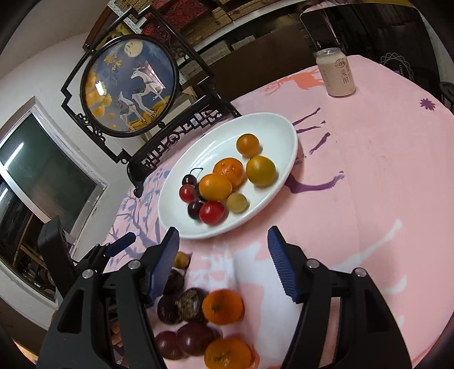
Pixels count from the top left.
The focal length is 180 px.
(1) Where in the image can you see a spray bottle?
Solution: Not visible.
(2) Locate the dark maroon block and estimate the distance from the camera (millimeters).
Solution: No dark maroon block in this image.
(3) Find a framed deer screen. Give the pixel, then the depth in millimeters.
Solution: [128, 85], 368 millimeters
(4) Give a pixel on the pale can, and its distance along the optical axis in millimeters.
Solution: [336, 72], 212 millimeters
